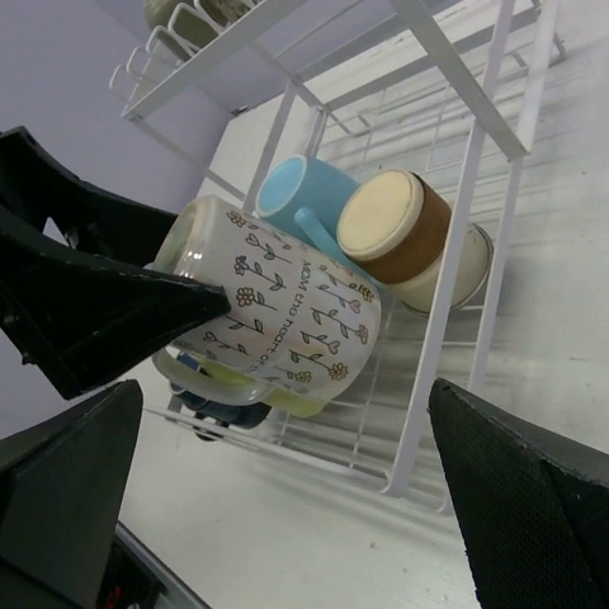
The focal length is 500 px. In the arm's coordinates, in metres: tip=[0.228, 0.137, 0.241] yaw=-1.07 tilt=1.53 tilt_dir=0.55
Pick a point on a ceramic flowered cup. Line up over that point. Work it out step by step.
Ceramic flowered cup: pixel (298, 329)
Spot straight below the gripper: (584, 512)
Gap right in the picture ≈ -0.054 m
Gap up in the picture ≈ 0.070 m
Picture right, in the arm's axes = (cos(yaw), sin(yaw)) = (cos(-1.07), sin(-1.07)) = (0.480, -0.877)
Picture up, in the arm's axes = (-sin(yaw), cos(yaw)) = (0.877, 0.480)
Move = gap right × picture right + gap up × picture up = -0.054 × (0.480, -0.877) + 0.070 × (0.877, 0.480) = (0.035, 0.081) m
Goal = tip + move = (0.228, 0.137) + (0.035, 0.081) = (0.263, 0.218) m
Distance to move = √(0.035² + 0.081²) = 0.088 m
Lined up before the move (within 0.02 m)? 0.088 ≥ 0.02, so no
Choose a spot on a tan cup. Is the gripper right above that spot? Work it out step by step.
Tan cup: pixel (395, 221)
Spot straight below the gripper: (584, 512)
Gap right in the picture ≈ -0.011 m
Gap up in the picture ≈ 0.145 m
Picture right, in the arm's axes = (cos(yaw), sin(yaw)) = (cos(-1.07), sin(-1.07)) = (0.480, -0.877)
Picture up, in the arm's axes = (-sin(yaw), cos(yaw)) = (0.877, 0.480)
Move = gap right × picture right + gap up × picture up = -0.011 × (0.480, -0.877) + 0.145 × (0.877, 0.480) = (0.122, 0.079) m
Goal = tip + move = (0.228, 0.137) + (0.122, 0.079) = (0.350, 0.216) m
Distance to move = √(0.122² + 0.079²) = 0.145 m
Lined up (within 0.02 m)? 0.145 ≥ 0.02, so no
